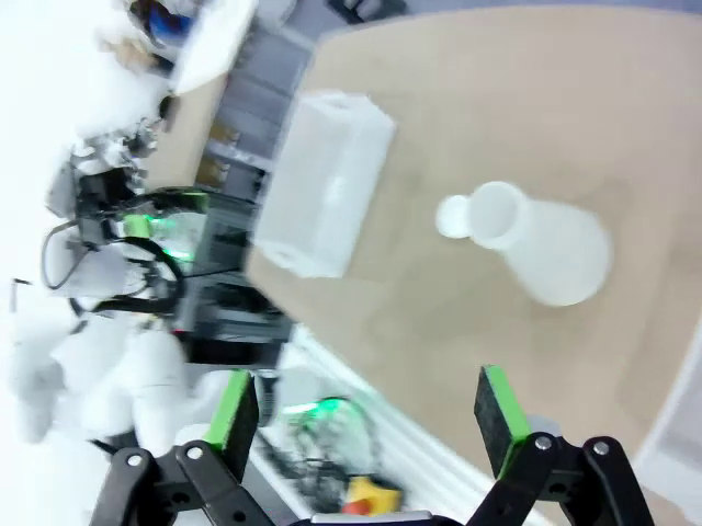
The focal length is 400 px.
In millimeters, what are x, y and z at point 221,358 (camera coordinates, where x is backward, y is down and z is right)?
(-2420, 583, -856)

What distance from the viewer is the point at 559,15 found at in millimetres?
399

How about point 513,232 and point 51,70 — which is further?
point 51,70

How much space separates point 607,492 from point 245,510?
8.5 centimetres

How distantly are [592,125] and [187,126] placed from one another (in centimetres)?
176.3

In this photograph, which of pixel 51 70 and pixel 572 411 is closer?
pixel 572 411

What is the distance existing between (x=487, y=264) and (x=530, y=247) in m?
0.186

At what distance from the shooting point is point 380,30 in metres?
0.667

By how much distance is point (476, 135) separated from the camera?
0.482 metres

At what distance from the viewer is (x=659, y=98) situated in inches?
11.93

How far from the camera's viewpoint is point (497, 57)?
46.8 centimetres

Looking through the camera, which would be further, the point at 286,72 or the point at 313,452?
the point at 286,72

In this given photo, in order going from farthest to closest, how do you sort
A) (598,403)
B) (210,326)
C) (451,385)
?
(210,326), (451,385), (598,403)

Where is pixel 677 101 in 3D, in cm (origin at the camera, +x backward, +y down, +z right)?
(-28.7, -17.4, 33.6)

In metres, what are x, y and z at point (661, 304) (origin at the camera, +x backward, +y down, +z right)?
(-0.290, 0.033, 0.285)

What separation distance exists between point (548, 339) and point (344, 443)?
54.9cm

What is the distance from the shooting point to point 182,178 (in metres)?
1.589

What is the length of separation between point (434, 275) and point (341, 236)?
0.170 metres

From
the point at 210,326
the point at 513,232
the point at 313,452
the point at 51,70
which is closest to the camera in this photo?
the point at 513,232

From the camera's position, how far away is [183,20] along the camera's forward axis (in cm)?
324.8

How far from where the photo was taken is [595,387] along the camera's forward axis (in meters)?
0.327

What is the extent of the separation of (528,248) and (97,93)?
428.8 cm

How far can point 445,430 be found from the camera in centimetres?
45.0
